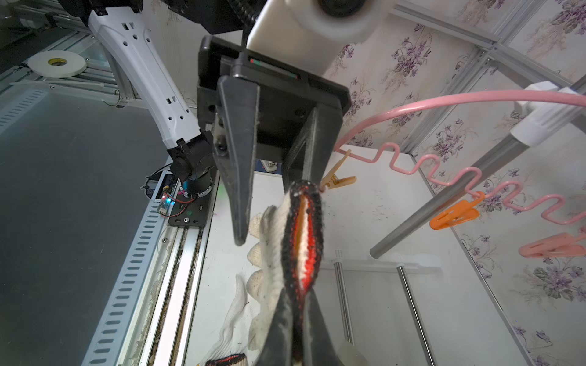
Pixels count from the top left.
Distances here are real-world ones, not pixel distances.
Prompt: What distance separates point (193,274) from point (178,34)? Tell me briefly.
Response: My estimate is 560 millimetres.

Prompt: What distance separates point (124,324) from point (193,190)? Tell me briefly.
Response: My estimate is 236 millimetres.

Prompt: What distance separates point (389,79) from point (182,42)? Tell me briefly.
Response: My estimate is 630 millimetres.

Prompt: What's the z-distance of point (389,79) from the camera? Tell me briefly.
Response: Point (389,79) sits about 680 millimetres away.

